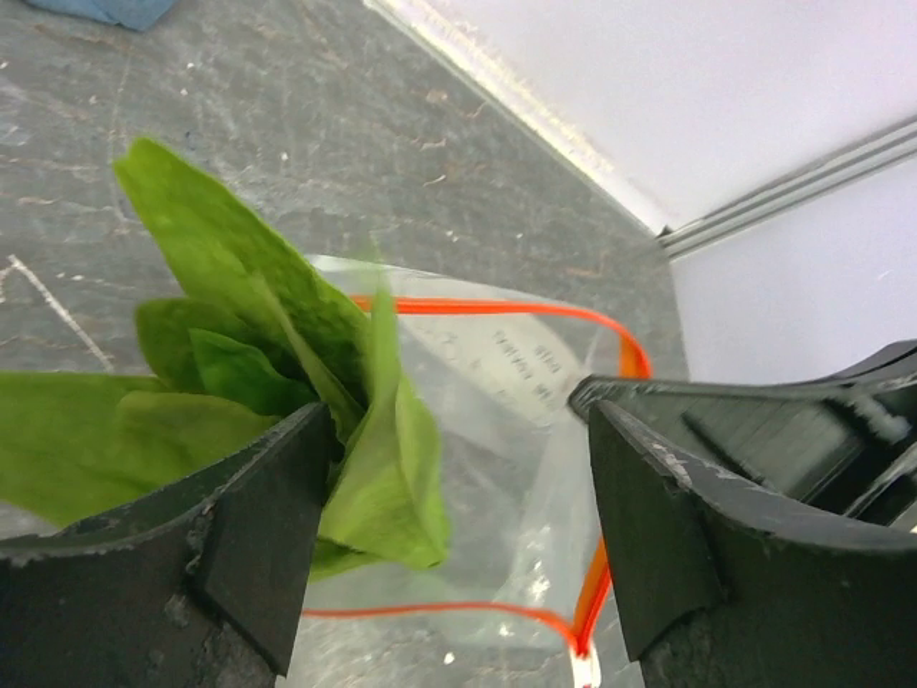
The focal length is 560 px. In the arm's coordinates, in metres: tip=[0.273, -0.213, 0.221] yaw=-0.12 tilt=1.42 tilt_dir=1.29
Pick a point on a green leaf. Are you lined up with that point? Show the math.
Green leaf: at (252, 380)
Going straight down, the gripper lands at: (167, 517)
Offset right in the picture ≈ -0.028 m, after correcting for the viewing angle (in raw pixels, the point is right of the landing spot)
Offset up in the picture ≈ 0.023 m
Picture right, in the arm's axes = (cos(yaw), sin(yaw)) = (cos(-0.12), sin(-0.12)) = (0.993, -0.120)
Picture up, in the arm's axes = (-sin(yaw), cos(yaw)) = (0.120, 0.993)
Move = offset right × picture right + offset up × picture up = -0.028 × (0.993, -0.120) + 0.023 × (0.120, 0.993) = (-0.025, 0.026) m
Goal = tip + move = (0.273, -0.213) + (-0.025, 0.026) = (0.248, -0.187) m
Length of the move = √((-0.025)² + 0.026²) = 0.036 m
Lined up (within 0.02 m)? 0.036 ≥ 0.02, so no
